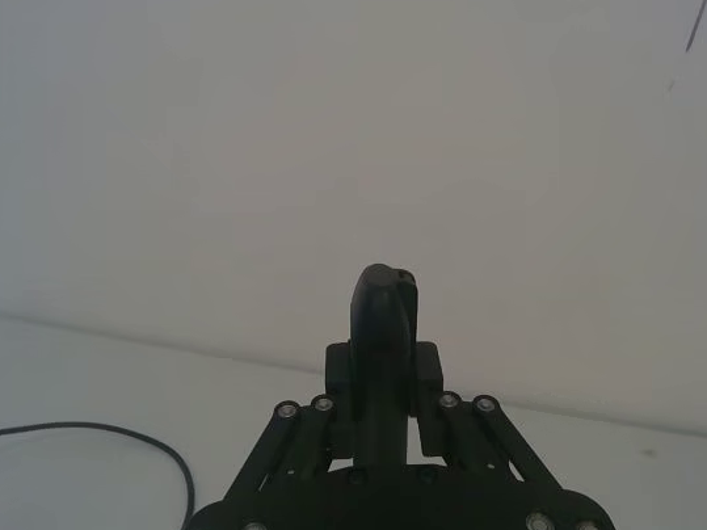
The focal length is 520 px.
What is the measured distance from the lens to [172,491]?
0.364 m

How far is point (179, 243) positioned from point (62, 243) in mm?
141

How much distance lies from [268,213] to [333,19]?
0.166 meters

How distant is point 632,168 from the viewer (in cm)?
36.3

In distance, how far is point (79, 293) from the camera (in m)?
0.550

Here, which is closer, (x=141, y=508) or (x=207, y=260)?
(x=141, y=508)

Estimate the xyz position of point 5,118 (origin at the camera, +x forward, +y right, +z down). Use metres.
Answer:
(0.476, -0.325, -0.137)

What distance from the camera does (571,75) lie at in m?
0.345

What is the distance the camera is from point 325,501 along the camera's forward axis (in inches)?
4.13

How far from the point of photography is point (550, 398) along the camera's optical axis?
46.2cm

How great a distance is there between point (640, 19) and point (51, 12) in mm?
449

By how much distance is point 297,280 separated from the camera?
1.540 feet

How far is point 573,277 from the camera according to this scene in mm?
409

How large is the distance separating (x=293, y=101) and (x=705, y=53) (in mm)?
281

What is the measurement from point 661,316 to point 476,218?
0.166 metres

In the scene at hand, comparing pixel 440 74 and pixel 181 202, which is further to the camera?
pixel 181 202

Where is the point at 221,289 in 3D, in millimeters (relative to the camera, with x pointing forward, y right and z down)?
(492, -126, 23)

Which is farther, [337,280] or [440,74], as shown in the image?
[337,280]

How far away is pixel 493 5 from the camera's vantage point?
341 mm

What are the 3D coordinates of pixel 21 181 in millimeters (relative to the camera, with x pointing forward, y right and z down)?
(504, -327, -82)

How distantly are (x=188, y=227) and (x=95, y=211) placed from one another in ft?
0.337
